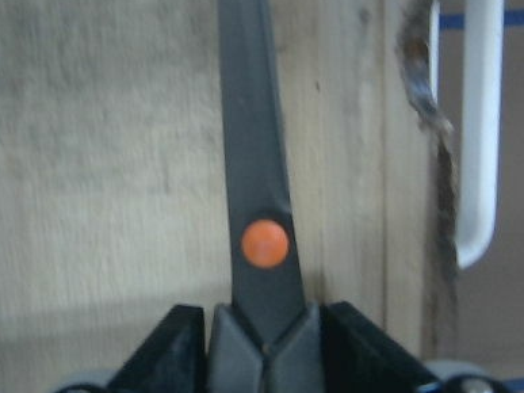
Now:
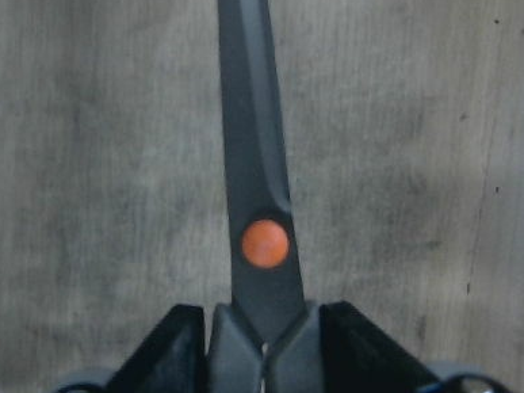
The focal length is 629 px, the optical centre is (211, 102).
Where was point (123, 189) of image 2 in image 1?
[17, 7]
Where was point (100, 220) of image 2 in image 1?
[2, 33]
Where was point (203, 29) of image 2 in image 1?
out of view
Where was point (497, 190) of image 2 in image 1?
out of view
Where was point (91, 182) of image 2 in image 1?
out of view
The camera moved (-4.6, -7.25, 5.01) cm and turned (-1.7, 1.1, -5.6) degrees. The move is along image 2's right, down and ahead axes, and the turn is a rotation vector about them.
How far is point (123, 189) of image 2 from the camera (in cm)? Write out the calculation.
Match in image 1: (17, 7)
Lens distortion: small
Corrected for the turn = (17, 7) rotated by (1.7, -1.1, 5.6) degrees = (14, -32)
Shift in y = -32 - 189 = -221 px
Pixels from centre = -32 - 102 = -134 px
Depth = (focal length × move down - pixels from centre × move ahead) / shift = (629 × (-7.25) - (-134) × 5.01) / (-221) = (-4560.25 - (-671.34)) / (-221) = -3888.91 / (-221) = 17.6 cm
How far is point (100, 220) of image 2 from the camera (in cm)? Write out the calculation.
Match in image 1: (2, 33)
Lens distortion: small
Corrected for the turn = (2, 33) rotated by (1.7, -1.1, 5.6) degrees = (-4, -7)
Shift in y = -7 - 220 = -227 px
Pixels from centre = -7 - 102 = -109 px
Depth = (focal length × move down - pixels from centre × move ahead) / shift = (629 × (-7.25) - (-109) × 5.01) / (-227) = (-4560.25 - (-546.09)) / (-227) = -4014.16 / (-227) = 17.7 cm
